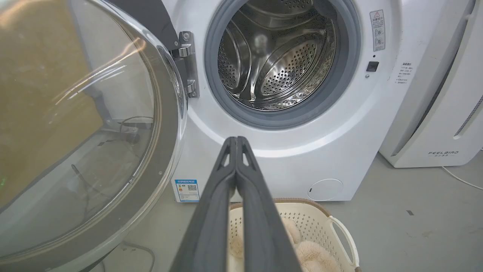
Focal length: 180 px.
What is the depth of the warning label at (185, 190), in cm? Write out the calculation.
Physical size: about 6.7 cm
Opposite edges: (177, 190), (198, 190)
Size in pixels = 198 - 177 = 21 px
Depth = focal length * physical size / size in pixels = 180 * 6.7 / 21 = 57.4 cm
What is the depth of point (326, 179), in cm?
56.5
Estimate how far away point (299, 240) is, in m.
0.499
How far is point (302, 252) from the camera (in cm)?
40.9
